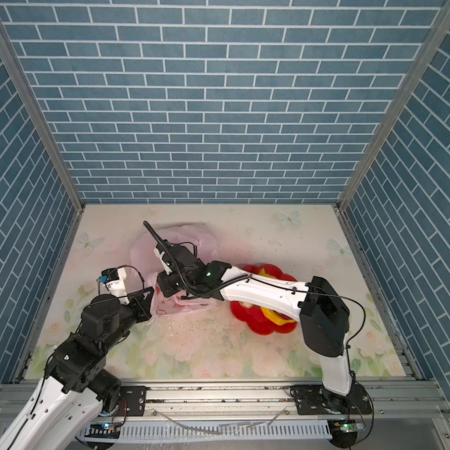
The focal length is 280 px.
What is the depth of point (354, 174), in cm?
113.5
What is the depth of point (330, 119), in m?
0.968
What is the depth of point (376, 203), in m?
1.043
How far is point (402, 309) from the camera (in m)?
0.921
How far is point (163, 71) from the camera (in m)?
0.843
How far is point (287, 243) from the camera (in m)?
1.118
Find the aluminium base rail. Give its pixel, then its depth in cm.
(258, 405), 75.1 cm
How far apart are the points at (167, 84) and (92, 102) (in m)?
0.262
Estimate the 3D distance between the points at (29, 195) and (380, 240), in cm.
124.6
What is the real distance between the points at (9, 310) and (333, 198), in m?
1.307
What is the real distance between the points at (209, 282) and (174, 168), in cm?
63.2
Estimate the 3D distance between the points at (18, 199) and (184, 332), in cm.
66.4
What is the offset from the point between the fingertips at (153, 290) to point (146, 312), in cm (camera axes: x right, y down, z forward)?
0.3, 2.9, -10.4
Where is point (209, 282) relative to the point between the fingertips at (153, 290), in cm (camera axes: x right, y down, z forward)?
14.7, -4.2, -11.3
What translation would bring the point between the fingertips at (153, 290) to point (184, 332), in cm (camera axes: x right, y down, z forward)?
7.5, 16.6, 13.9
